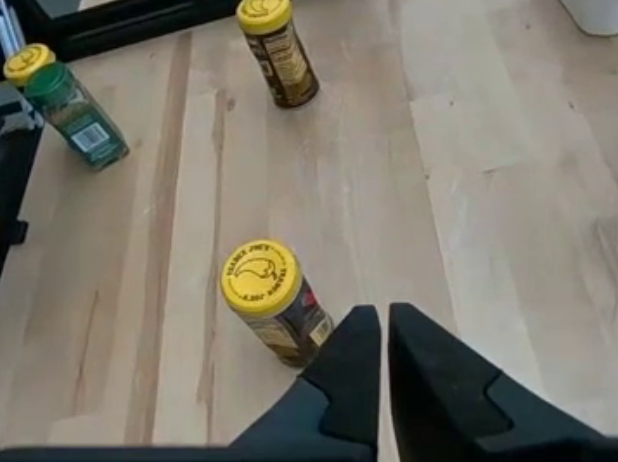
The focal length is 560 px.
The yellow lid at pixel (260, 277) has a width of 48 mm.
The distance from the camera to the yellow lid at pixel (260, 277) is 339 mm.
